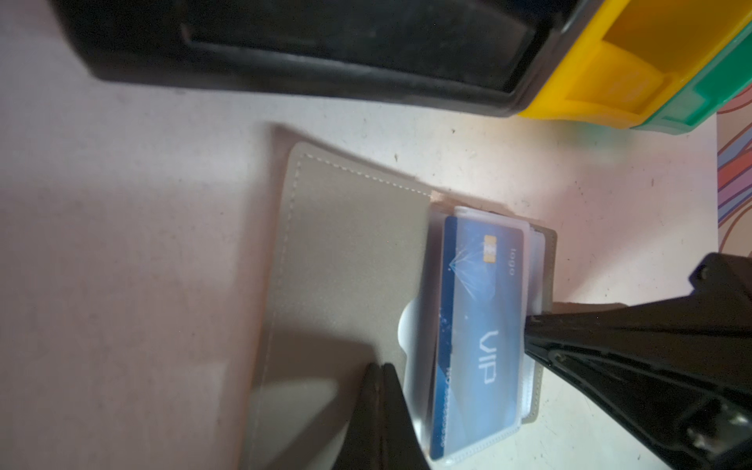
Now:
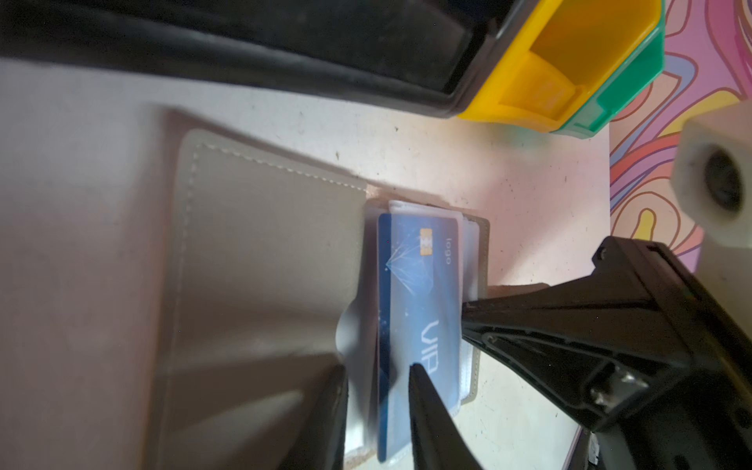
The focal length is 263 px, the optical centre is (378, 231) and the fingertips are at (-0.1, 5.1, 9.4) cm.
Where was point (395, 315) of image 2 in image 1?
[457, 316]
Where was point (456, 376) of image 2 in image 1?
[515, 391]
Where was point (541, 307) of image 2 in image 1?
[621, 327]
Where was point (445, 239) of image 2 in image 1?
[509, 249]
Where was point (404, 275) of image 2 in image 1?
[466, 278]
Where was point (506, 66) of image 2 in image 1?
[574, 59]
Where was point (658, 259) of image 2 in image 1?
out of view
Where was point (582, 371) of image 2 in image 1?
[675, 406]
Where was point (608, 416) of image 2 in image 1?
[712, 463]
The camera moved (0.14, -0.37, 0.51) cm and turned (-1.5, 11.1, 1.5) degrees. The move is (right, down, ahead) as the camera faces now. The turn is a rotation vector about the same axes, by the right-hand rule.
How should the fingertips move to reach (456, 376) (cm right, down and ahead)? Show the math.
Match in image 1: (515, 391)
Lens distortion: small
Without the rotation = (515, 391) rotated by (1.5, -11.1, -1.5) degrees = (458, 367)
Disparity in y = 367 - 376 = -9 px, too small to triangulate
Depth by eye ≈ 13.3 cm
Right of the camera ≈ 4.0 cm
Down from the camera ≈ 6.9 cm
Offset = (right, down, depth) - fingertips = (4.0, 6.9, 13.3) - (-0.1, 5.1, 9.4) = (4.1, 1.8, 3.9) cm
Between the fingers? no
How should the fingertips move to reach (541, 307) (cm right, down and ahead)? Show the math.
Match in image 1: (621, 327)
Lens distortion: small
Without the rotation = (621, 327) rotated by (1.5, -11.1, -1.5) degrees = (540, 302)
Disparity in y = 302 - 307 = -5 px, too small to triangulate
Depth by eye ≈ 12.5 cm
Right of the camera ≈ 7.8 cm
Down from the camera ≈ 3.4 cm
Offset = (right, down, depth) - fingertips = (7.8, 3.4, 12.5) - (-0.1, 5.1, 9.4) = (7.9, -1.7, 3.1) cm
Between the fingers? no
